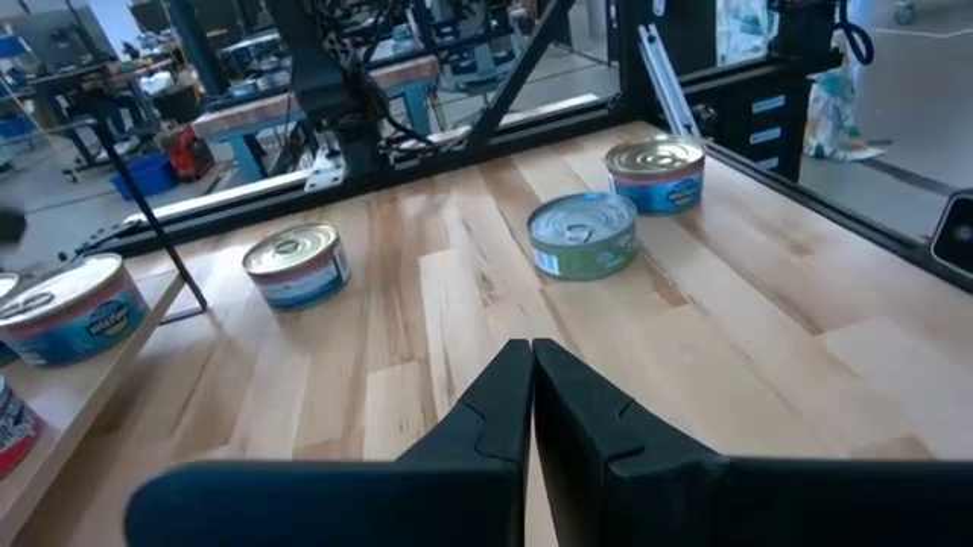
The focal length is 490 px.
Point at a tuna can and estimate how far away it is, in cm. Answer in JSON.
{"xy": [654, 166], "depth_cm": 42.1}
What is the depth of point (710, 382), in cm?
26.8
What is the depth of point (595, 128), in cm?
64.3
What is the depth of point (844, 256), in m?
0.333
